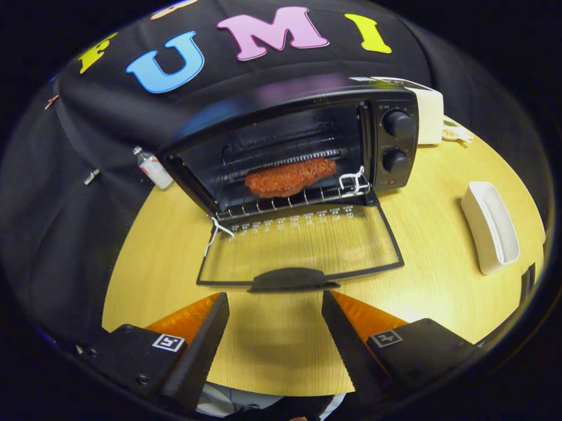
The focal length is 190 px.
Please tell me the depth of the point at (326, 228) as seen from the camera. 26.9 cm
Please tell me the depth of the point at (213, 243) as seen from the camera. 31.6 cm
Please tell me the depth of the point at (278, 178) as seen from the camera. 25.5 cm
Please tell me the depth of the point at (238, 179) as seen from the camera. 36.1 cm
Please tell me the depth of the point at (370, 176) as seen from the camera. 24.5 cm
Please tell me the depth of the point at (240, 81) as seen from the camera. 55.9 cm
